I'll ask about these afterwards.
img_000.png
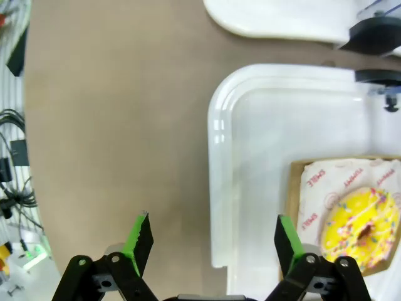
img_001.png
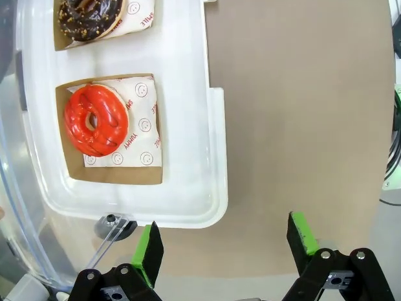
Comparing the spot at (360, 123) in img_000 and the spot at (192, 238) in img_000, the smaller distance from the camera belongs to the spot at (360, 123) in img_000.
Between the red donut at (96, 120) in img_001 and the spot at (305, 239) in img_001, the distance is 26cm.
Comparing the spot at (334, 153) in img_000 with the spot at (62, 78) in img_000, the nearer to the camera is the spot at (334, 153) in img_000.
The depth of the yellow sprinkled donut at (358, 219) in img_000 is 16cm.
